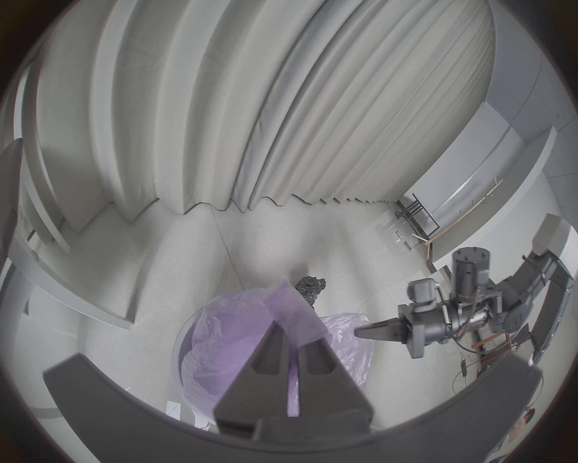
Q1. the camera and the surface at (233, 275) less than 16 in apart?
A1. no

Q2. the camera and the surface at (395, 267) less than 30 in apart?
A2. no

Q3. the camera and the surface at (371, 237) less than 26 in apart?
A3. no

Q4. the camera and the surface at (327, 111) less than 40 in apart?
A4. yes

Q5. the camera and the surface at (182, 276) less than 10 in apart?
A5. no

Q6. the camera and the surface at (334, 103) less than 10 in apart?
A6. no

